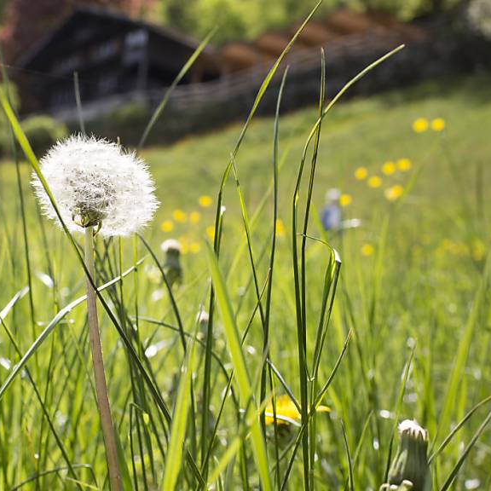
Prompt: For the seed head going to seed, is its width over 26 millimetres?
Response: Yes

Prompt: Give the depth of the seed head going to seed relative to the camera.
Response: Approx. 342 millimetres

